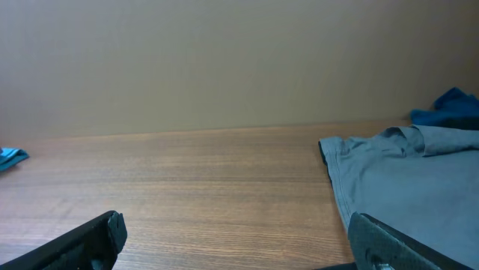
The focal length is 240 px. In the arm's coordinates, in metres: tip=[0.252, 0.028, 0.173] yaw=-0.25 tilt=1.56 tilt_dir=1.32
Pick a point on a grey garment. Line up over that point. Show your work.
Grey garment: pixel (405, 172)
Spot straight below the gripper: below the image
Offset right in the image ~ 0.244 m
Offset up in the image ~ 0.250 m
Image right, in the arm's axes = (cos(yaw), sin(yaw)) = (cos(-0.25), sin(-0.25)) = (0.969, -0.247)
Image up, in the arm's axes = (-sin(yaw), cos(yaw)) = (0.247, 0.969)
Move = offset right * image right + offset up * image up = 0.244 * (0.969, -0.247) + 0.250 * (0.247, 0.969) = (0.298, 0.182) m
Target = tip + move = (0.252, 0.028) + (0.298, 0.182) = (0.550, 0.210) m
Distance to move = sqrt(0.298**2 + 0.182**2) = 0.349 m
Lined up to begin with (within 0.02 m)? 0.349 >= 0.02, so no
